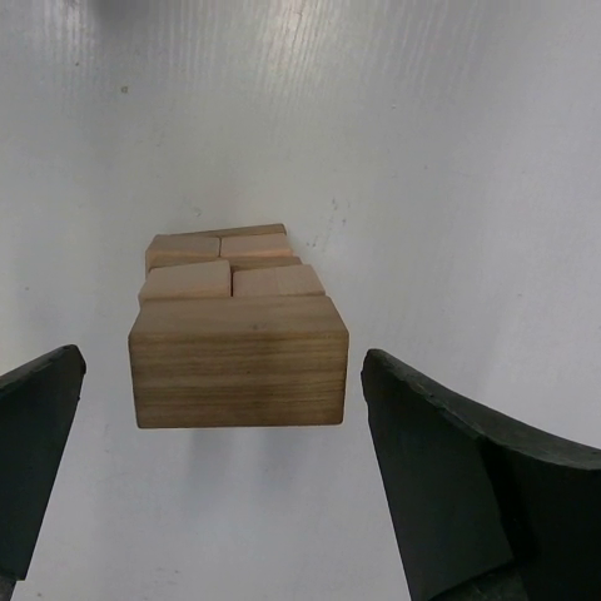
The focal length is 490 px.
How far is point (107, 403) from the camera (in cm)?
27.5
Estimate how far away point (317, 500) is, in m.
0.299
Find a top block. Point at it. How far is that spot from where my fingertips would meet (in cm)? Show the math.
Where the fingertips would meet: at (220, 359), depth ≈ 14.9 cm
Top block: at (239, 362), depth ≈ 13.2 cm
Ahead = object depth - fingertip depth = 13.2 - 14.9 = -1.7 cm
Right of the fingertips ≈ 0.6 cm
Down from the fingertips ≈ -0.1 cm
Distance = sqrt(ahead^2 + right^2 + down^2) = sqrt((-1.7)^2 + 0.6^2 + (-0.1)^2) = 1.8 cm
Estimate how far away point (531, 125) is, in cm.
22.5
